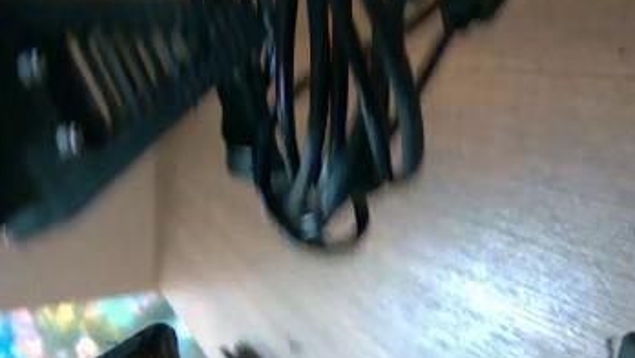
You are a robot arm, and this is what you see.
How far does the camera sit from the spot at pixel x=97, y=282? approximately 33.5 in
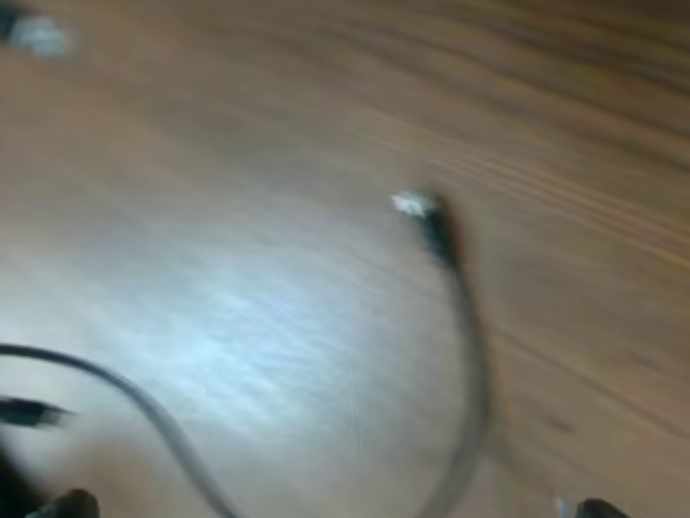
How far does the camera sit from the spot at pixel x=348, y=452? approximately 11.3 in
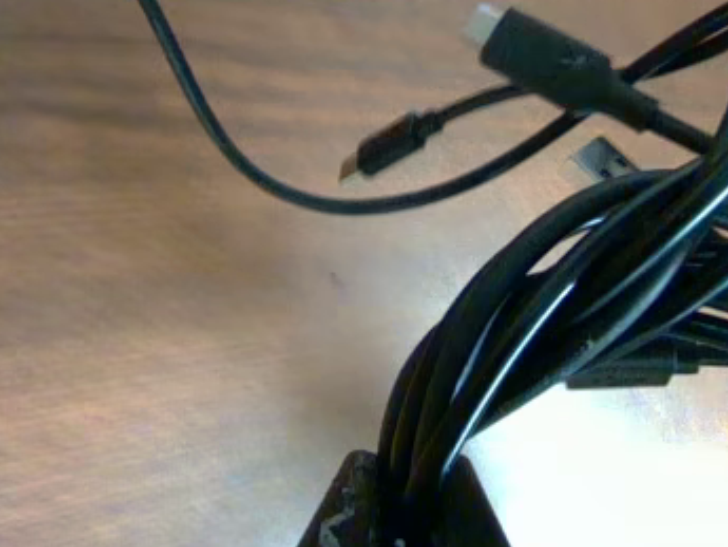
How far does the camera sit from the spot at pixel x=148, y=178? approximately 8.1 in
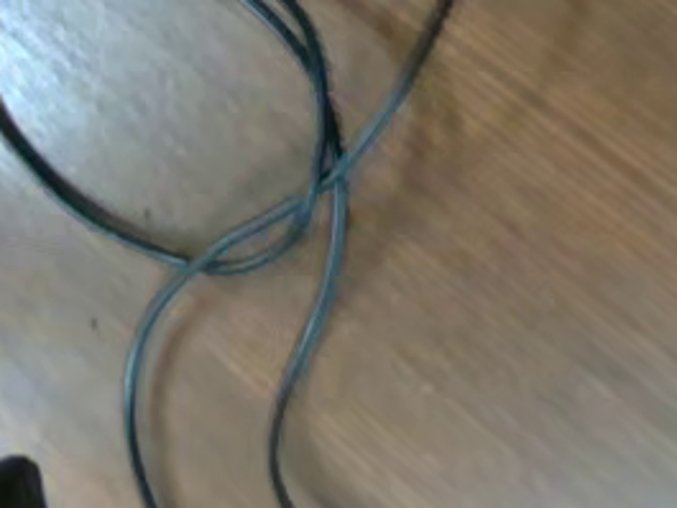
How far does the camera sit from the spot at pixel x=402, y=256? approximately 7.9 in
